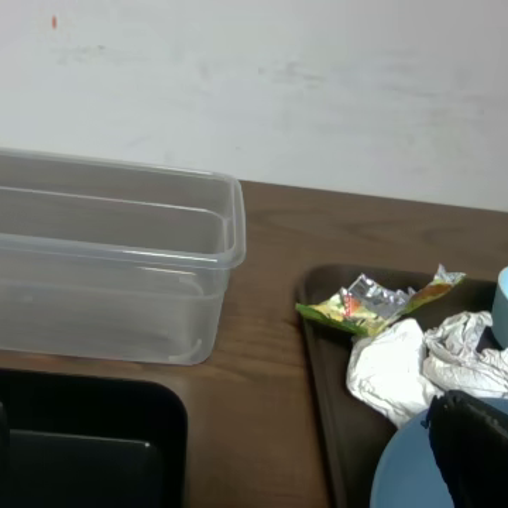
To approach the white tissue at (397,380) from its side facing away from the gripper, should you come in from the left or right, in the camera's view? Right.
For the quickest grab of the white tissue, should the gripper parked at the right or left edge of the picture be used? Right.
